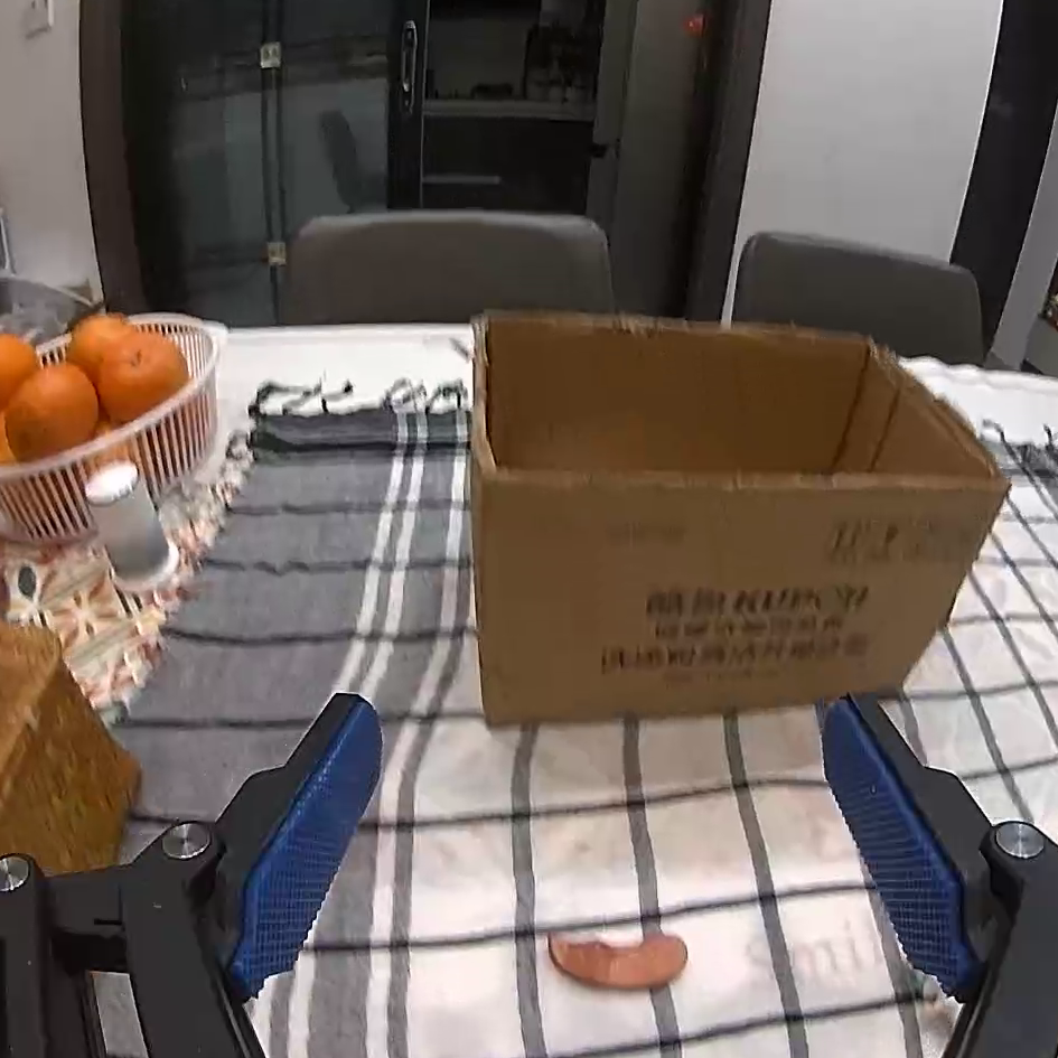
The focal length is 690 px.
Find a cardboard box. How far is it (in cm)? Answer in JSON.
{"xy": [711, 515], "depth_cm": 25.1}
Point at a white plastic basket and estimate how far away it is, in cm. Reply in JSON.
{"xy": [27, 501], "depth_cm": 35.1}
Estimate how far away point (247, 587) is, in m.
0.378
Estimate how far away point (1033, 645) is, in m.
0.401
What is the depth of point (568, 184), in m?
3.137
